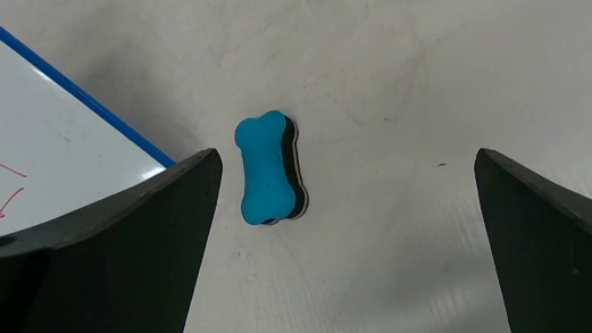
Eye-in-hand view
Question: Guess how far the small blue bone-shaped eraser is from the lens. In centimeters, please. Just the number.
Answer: 27.5

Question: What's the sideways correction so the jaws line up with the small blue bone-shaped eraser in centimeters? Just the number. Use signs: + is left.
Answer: 4.6

